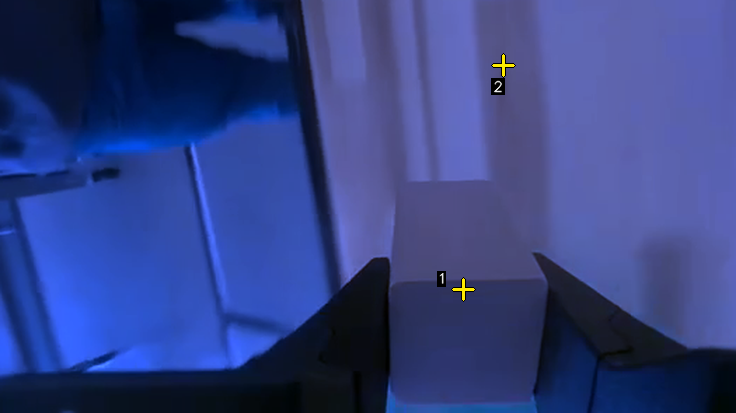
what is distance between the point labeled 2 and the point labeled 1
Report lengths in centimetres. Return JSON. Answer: {"estimate_cm": 22.8}
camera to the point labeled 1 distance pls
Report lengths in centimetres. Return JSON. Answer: {"estimate_cm": 8.0}
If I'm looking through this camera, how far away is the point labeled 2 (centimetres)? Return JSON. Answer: {"estimate_cm": 27.3}
